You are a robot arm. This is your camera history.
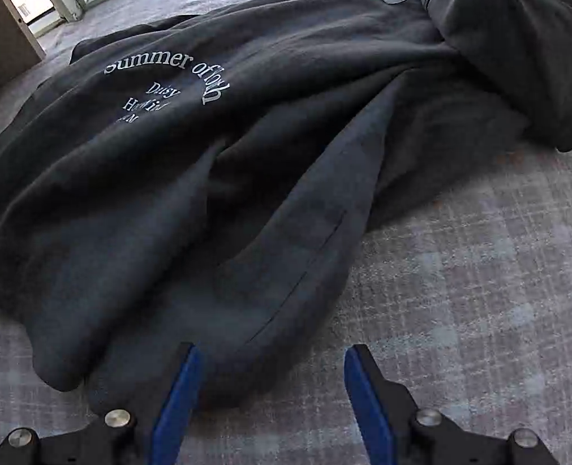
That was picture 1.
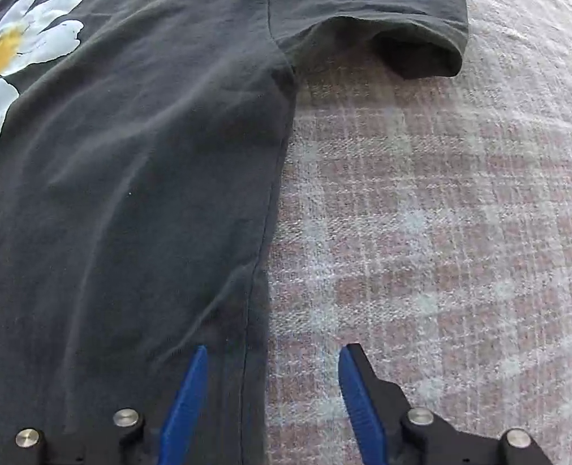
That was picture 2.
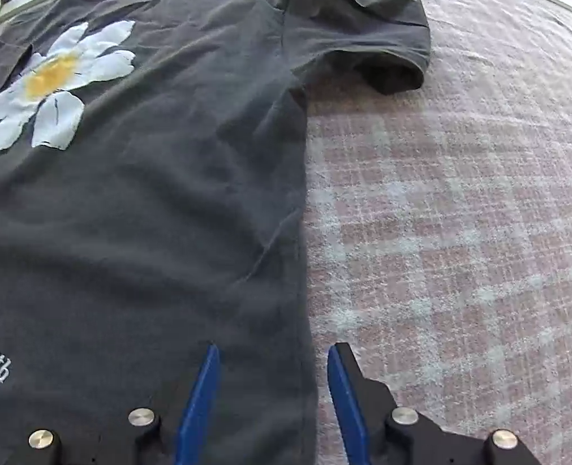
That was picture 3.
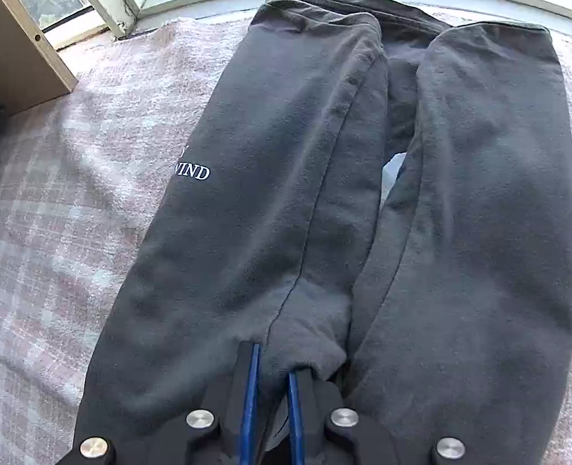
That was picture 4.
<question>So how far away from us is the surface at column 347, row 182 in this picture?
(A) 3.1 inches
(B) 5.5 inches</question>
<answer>B</answer>
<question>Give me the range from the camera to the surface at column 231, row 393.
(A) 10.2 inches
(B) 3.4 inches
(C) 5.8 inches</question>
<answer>B</answer>
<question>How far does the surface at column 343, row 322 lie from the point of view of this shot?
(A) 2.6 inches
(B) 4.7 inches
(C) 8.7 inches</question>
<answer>B</answer>
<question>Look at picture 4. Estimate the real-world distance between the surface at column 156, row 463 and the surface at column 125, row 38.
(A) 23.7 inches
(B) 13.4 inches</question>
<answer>B</answer>
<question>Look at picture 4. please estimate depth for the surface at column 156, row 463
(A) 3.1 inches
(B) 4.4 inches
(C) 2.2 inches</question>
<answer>C</answer>
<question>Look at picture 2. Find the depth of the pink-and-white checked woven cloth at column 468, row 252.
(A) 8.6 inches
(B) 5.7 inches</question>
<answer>B</answer>
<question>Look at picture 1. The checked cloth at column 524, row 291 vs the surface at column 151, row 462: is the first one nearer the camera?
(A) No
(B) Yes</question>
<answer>A</answer>
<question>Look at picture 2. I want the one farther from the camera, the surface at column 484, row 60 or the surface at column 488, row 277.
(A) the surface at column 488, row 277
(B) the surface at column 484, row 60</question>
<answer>B</answer>
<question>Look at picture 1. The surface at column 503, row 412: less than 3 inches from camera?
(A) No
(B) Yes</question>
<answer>A</answer>
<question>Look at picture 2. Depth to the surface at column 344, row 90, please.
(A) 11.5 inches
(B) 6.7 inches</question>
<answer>B</answer>
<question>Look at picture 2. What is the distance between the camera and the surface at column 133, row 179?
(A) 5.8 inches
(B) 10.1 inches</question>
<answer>A</answer>
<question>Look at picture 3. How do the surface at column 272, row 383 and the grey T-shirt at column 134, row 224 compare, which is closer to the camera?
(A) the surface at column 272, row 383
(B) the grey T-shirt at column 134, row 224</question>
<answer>A</answer>
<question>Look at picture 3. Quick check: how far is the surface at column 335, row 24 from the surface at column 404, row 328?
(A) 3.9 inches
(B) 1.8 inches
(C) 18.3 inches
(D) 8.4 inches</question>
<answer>D</answer>
